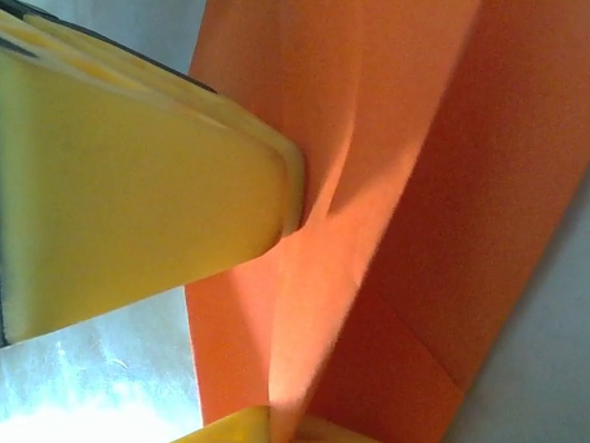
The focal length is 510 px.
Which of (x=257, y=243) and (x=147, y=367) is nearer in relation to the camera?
(x=257, y=243)

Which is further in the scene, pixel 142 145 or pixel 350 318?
pixel 350 318

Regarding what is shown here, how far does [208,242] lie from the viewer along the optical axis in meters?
0.07

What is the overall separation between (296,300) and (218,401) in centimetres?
4.2

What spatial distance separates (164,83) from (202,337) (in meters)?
0.06

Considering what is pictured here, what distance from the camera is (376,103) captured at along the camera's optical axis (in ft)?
0.26

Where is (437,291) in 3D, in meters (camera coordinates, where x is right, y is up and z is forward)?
(0.021, -0.010, 0.074)

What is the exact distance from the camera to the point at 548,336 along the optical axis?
65mm

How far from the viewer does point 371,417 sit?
8.1cm

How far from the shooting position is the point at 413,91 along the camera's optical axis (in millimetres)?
74

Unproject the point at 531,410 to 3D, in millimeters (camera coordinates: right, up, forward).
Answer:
(31, -25, 66)

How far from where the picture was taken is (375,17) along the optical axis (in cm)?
7.9

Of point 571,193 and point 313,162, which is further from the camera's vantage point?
point 313,162

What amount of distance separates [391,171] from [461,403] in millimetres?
35

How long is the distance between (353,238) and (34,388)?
0.21 m

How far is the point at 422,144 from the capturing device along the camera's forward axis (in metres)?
0.07

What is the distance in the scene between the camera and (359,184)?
3.08 inches
